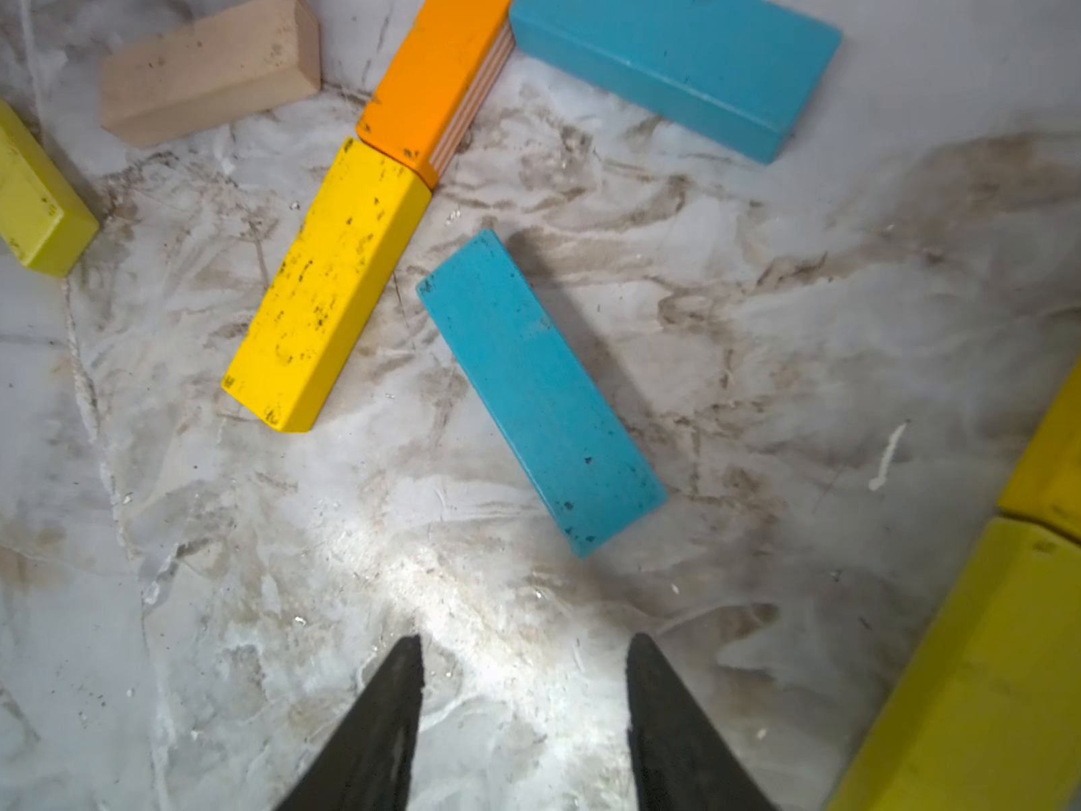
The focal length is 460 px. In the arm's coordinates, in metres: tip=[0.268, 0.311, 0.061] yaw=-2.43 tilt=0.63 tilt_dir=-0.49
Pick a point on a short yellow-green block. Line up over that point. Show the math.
Short yellow-green block: pixel (16, 180)
Going straight down, the gripper lands at: (564, 602)
Error right in the picture ≈ -0.223 m
Error up in the picture ≈ 0.144 m
Picture right, in the arm's axes = (cos(yaw), sin(yaw)) = (cos(-2.43), sin(-2.43)) = (-0.757, -0.653)
Picture up, in the arm's axes = (-sin(yaw), cos(yaw)) = (0.653, -0.757)
Move = error right * picture right + error up * picture up = -0.223 * (-0.757, -0.653) + 0.144 * (0.653, -0.757) = (0.263, 0.037) m
New position = tip + move = (0.268, 0.311) + (0.263, 0.037) = (0.531, 0.348) m
Distance to move = sqrt(0.263^2 + 0.037^2) = 0.266 m
Lined up before the move (within 0.02 m)? 0.266 >= 0.02, so no
